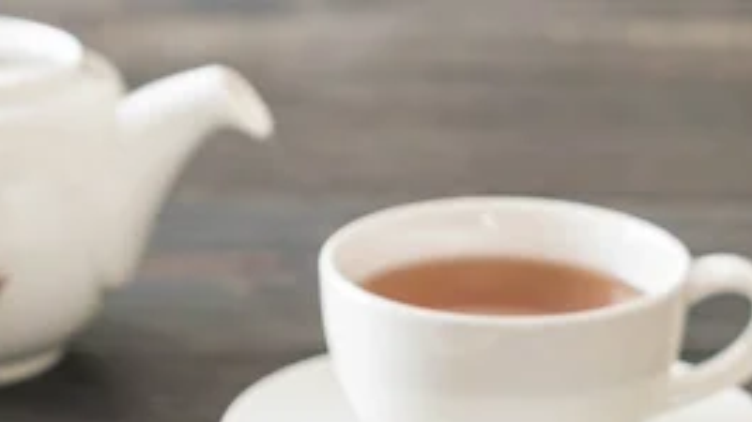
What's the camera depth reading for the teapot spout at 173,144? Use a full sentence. The distance between the lens and the teapot spout at 173,144 is 88.4 centimetres.
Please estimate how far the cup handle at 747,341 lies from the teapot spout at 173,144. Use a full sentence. The cup handle at 747,341 and the teapot spout at 173,144 sit about 16.9 centimetres from each other.
